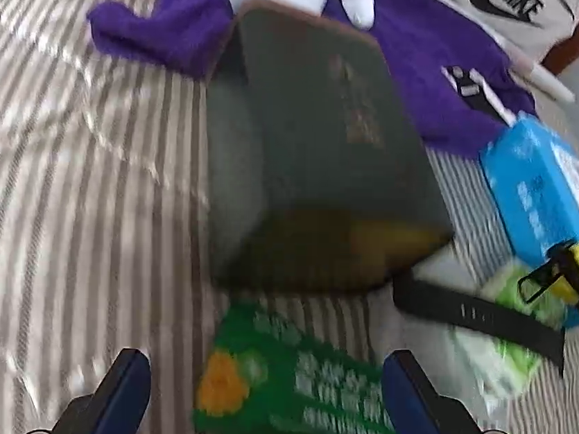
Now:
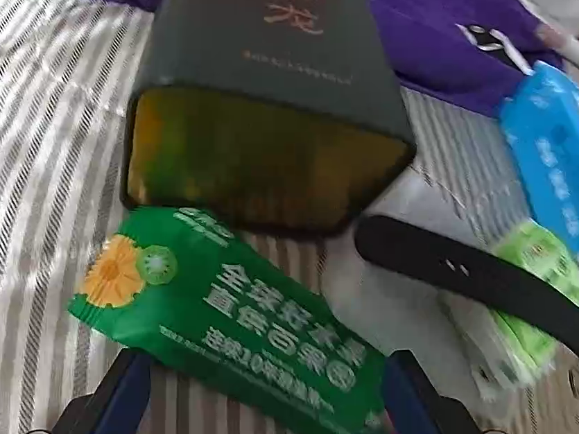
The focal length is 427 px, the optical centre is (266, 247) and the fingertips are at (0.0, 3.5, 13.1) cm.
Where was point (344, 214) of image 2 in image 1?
[383, 275]
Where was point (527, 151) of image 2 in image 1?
[507, 193]
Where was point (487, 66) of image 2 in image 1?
[472, 118]
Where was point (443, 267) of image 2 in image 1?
[465, 316]
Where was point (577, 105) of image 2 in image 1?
[553, 154]
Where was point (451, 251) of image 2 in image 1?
[472, 304]
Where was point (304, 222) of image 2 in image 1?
[350, 283]
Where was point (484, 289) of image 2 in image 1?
[493, 327]
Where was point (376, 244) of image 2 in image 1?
[409, 298]
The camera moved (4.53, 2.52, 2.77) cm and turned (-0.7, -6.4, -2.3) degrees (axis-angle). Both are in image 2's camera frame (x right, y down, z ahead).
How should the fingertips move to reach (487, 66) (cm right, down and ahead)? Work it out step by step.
Same point in image 1: (472, 118)
Lens distortion: significant, but it mostly cancels in the depth
Without the rotation = (472, 118) rotated by (0.7, 6.4, 2.3) degrees = (541, 114)
Shift in x = 541 - 487 = 54 px
Pixels from centre = 541 - 266 = 275 px
Depth = (focal length * move right - pixels from centre * move ahead) / shift = (427 * 4.53 - 275 * 2.77) / 54 = (1934.31 - 761.75) / 54 = 1172.56 / 54 = 21.7 cm
Right of the camera ~ 13.3 cm
Down from the camera ~ -10.9 cm
Offset = (right, down, depth) - fingertips = (13.3, -10.9, 21.7) - (0.0, 3.5, 13.1) = (13.3, -14.4, 8.6) cm
Is that point where the fingertips would close? no
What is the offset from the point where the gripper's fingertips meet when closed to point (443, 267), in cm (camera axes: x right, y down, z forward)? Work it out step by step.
Same point in image 1: (465, 316)
Lens distortion: too large to triangulate
Depth by eye ~ 14.7 cm
Right of the camera ~ 6.5 cm
Down from the camera ~ 0.7 cm
Offset = (right, down, depth) - fingertips = (6.5, 0.7, 14.7) - (0.0, 3.5, 13.1) = (6.5, -2.8, 1.6) cm
Is that point where the fingertips would close? no
